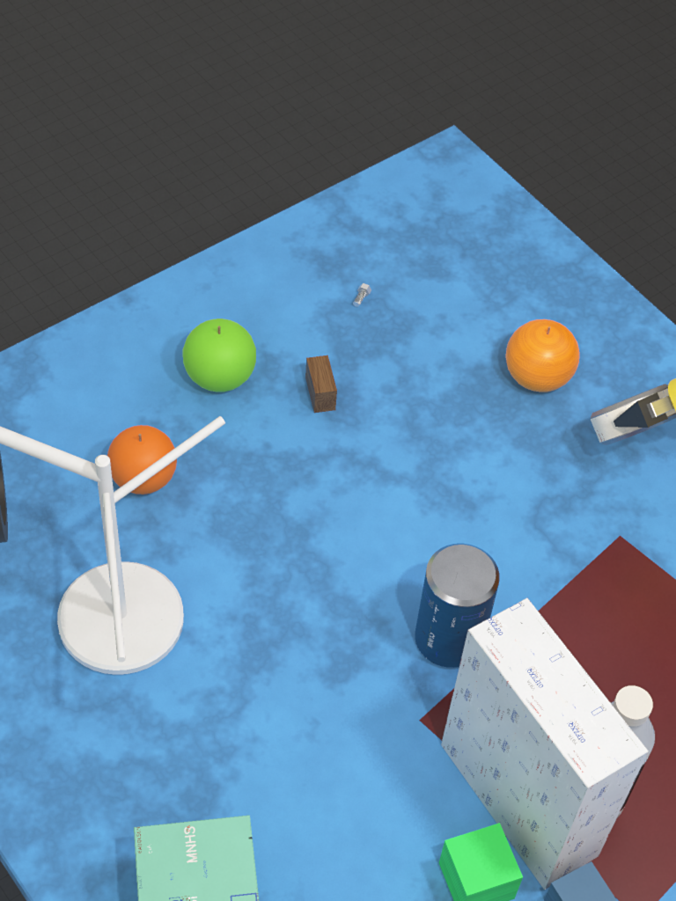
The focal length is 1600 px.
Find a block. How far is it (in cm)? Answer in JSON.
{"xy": [320, 384], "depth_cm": 165.5}
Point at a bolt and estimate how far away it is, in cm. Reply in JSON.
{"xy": [362, 293], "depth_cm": 176.2}
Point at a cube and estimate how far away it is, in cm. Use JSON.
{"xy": [481, 866], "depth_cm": 133.8}
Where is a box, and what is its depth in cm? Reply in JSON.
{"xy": [540, 743], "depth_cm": 125.3}
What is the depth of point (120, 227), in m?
2.783
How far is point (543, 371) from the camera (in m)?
1.656
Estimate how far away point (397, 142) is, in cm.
294.5
